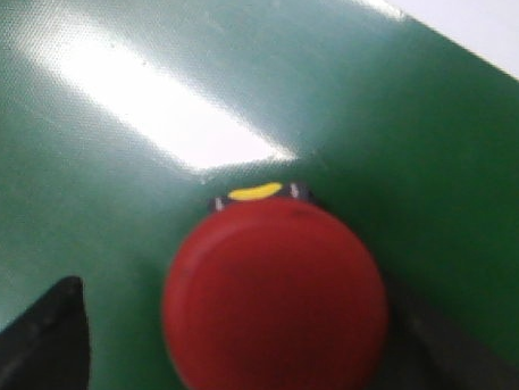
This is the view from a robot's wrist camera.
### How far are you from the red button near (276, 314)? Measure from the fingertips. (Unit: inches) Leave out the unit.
0.8

